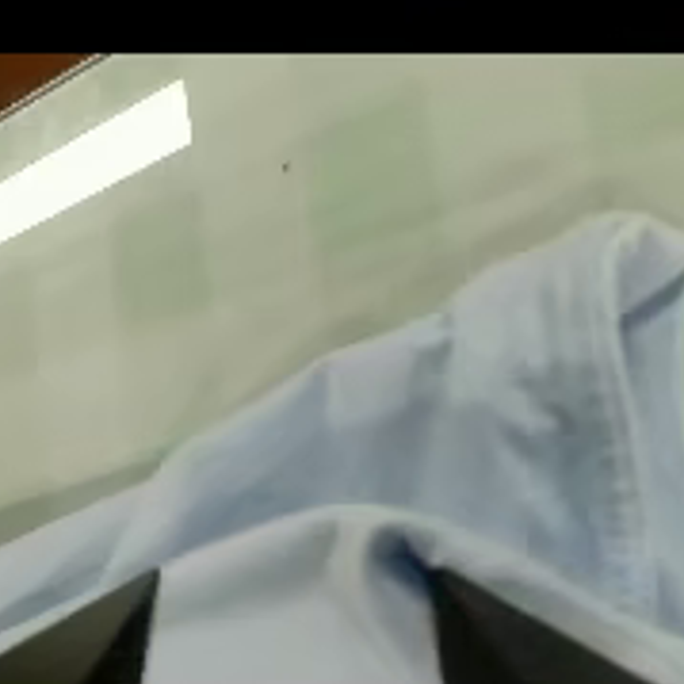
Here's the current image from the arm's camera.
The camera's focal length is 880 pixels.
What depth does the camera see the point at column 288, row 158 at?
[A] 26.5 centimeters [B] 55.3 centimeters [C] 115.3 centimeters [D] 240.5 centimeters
A
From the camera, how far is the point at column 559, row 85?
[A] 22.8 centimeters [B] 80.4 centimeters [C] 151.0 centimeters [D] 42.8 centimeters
A
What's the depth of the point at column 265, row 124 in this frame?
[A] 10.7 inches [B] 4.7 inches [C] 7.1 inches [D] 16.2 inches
A
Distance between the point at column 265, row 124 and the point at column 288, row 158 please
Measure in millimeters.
15 millimeters.
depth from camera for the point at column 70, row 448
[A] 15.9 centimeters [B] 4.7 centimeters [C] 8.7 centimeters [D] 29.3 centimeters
D
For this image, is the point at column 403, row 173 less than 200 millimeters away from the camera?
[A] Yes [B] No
B
